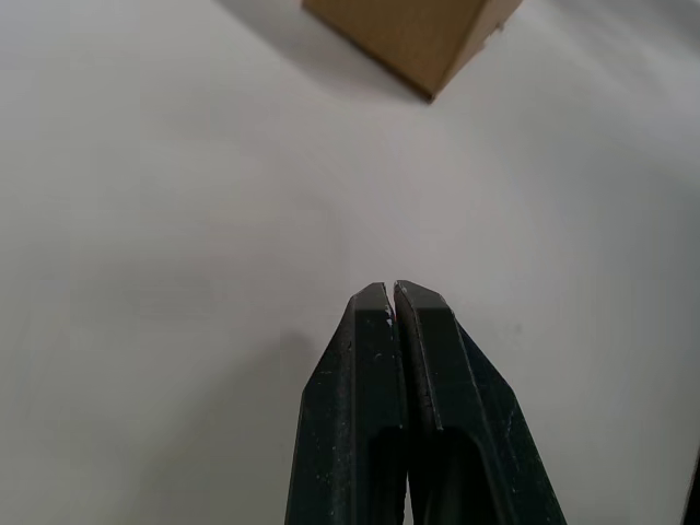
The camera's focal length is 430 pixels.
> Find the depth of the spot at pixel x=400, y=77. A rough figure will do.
About 17 centimetres.
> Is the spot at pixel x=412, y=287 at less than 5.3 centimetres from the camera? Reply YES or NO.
NO.
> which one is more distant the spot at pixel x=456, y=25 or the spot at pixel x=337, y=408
The spot at pixel x=456, y=25.
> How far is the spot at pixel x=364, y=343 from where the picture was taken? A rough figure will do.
About 7 centimetres.
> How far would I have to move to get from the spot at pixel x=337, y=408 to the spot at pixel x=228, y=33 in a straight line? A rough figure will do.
About 15 centimetres.
